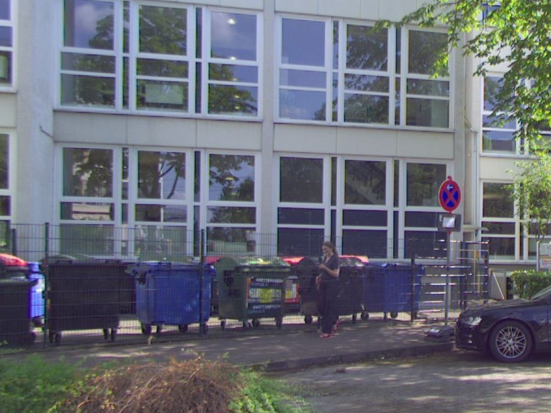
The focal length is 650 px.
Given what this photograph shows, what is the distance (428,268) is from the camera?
706 inches

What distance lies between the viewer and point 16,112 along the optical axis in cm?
1608

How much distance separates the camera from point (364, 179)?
20.4 metres

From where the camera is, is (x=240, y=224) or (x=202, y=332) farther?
(x=240, y=224)

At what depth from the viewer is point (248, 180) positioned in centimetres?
2130

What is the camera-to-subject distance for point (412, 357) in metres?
10.5

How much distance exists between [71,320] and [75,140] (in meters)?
7.86

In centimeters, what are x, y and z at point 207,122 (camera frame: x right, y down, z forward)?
(-171, -213, 1798)

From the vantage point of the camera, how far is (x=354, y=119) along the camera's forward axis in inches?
799

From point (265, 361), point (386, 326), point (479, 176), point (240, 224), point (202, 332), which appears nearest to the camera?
point (265, 361)

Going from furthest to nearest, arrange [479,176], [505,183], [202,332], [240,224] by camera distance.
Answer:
[505,183] > [479,176] > [240,224] > [202,332]

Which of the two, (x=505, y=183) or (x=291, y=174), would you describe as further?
(x=505, y=183)

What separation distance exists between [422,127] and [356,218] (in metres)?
3.15

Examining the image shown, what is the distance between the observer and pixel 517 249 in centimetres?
2211

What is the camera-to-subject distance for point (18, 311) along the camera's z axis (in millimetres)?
10876

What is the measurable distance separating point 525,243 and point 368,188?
6.48m

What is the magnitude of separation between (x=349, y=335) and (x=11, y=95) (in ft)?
31.2

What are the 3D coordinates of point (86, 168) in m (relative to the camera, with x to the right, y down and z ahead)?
(-5.74, -1.11, 21.74)

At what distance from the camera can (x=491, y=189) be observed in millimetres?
26802

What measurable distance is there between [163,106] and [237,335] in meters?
8.02

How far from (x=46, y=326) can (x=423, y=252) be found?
792 cm

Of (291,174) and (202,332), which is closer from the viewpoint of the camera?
(202,332)

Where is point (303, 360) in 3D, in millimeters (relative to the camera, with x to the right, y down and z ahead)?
(439, 2286, 9922)
